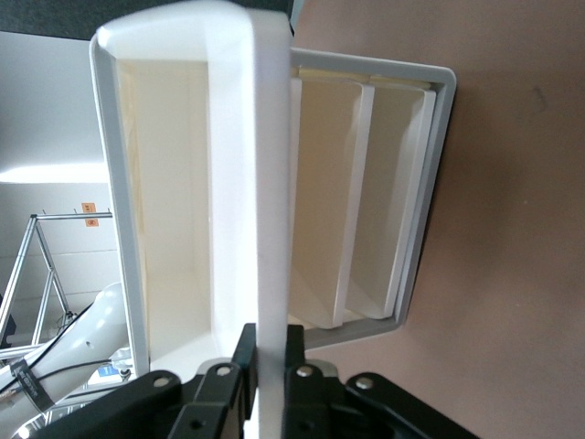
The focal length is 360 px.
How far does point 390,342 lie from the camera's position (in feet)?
1.458

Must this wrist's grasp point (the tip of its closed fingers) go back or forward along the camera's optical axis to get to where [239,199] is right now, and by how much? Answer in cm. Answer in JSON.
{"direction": "forward", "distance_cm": 4.7}

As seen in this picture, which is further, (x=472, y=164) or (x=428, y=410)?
(x=472, y=164)

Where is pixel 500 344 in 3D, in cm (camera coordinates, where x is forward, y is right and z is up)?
(29.6, 17.3, -10.2)

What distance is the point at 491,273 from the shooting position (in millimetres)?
300

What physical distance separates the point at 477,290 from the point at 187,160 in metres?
0.275

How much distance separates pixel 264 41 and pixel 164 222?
228 mm

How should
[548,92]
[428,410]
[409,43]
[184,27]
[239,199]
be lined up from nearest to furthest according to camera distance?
[428,410] → [184,27] → [239,199] → [548,92] → [409,43]

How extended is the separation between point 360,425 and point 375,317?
1.043 ft

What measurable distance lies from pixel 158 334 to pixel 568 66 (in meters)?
0.384

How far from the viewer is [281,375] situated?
0.464 ft

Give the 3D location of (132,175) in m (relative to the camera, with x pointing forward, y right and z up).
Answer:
(0.252, -0.117, 0.034)

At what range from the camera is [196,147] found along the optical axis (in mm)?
282

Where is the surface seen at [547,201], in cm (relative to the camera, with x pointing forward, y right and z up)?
(25.3, 18.2, 1.6)

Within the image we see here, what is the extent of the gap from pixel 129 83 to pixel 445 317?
34.1 centimetres

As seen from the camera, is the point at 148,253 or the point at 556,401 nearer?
the point at 556,401

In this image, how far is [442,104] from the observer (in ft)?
1.047

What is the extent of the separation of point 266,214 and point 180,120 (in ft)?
0.572

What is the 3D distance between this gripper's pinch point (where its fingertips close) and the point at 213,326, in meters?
0.192

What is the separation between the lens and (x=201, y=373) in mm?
131

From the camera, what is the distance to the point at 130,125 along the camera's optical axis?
0.238m

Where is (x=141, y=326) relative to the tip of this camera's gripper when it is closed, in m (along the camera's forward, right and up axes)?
(0.124, -0.116, -0.023)

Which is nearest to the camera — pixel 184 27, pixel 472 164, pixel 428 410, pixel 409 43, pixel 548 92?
pixel 428 410

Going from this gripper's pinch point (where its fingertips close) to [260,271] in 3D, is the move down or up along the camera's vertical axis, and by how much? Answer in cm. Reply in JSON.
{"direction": "up", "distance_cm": 4.5}

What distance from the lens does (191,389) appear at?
116 millimetres

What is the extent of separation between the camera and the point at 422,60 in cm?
36.1

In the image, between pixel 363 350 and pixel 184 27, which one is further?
pixel 363 350
